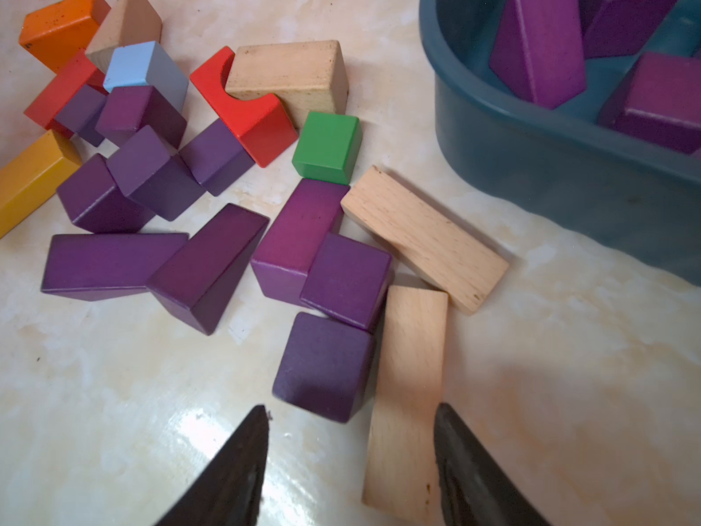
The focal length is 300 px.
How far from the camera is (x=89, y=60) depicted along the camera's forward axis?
0.207 metres

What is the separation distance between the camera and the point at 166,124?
178 millimetres

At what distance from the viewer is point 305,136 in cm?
15.6

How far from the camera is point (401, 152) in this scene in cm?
16.0

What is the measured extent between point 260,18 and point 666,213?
252 millimetres

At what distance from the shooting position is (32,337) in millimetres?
169

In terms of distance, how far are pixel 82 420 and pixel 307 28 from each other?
252 millimetres

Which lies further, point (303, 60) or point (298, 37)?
point (298, 37)

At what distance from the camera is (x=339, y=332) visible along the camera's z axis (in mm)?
111

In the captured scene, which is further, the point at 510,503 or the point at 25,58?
the point at 25,58

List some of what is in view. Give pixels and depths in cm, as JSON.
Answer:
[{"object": "green block", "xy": [327, 146], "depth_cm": 15.2}, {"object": "tan plank", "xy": [408, 388], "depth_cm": 11.5}, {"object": "red arch", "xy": [252, 112], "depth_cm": 15.0}]

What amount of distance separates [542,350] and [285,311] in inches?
4.46

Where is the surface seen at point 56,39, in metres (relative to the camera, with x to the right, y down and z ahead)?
(-0.211, -0.149, 0.206)

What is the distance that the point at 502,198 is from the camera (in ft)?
0.473

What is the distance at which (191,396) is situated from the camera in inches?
5.67

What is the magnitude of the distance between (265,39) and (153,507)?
0.845 ft

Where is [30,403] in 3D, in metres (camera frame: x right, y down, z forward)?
(-0.168, 0.069, 0.158)
